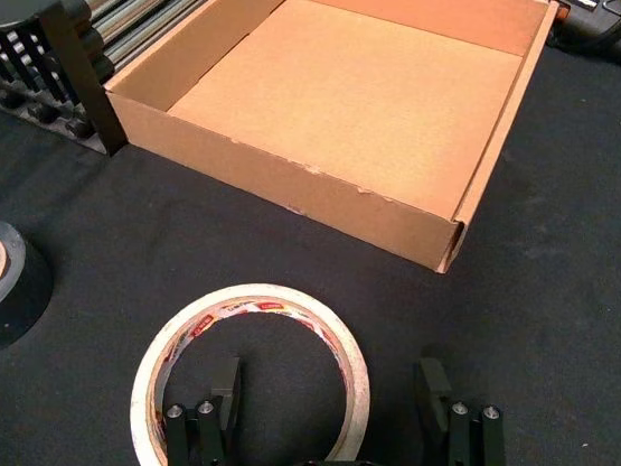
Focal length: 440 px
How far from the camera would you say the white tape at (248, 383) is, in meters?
0.181 m
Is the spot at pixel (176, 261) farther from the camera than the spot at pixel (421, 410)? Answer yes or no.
Yes
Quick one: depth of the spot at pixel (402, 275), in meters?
0.208 m
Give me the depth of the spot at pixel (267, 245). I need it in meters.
0.220 m
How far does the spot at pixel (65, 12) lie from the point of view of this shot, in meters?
0.200 m
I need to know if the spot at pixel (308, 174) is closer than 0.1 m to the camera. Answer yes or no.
No
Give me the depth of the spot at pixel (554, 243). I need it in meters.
0.216 m
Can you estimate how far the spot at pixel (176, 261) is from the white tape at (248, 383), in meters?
0.072 m
